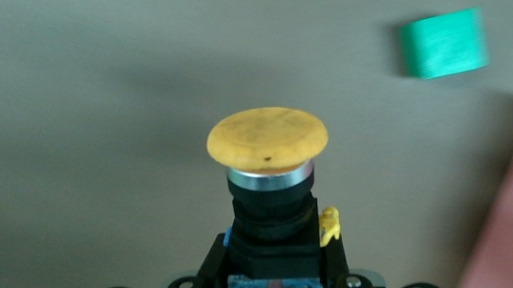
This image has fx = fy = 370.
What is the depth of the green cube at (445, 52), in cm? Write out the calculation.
True span ≈ 4.8 cm
Opposite edges: (438, 16), (450, 74)
Apparent span = √((450 - 438)² + (74 - 16)²) = 59 px
Depth = focal length × true span / apparent span = 370 × 4.8 / 59 = 30.1 cm
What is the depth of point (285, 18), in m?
0.339
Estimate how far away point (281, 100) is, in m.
0.350
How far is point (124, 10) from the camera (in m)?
0.335
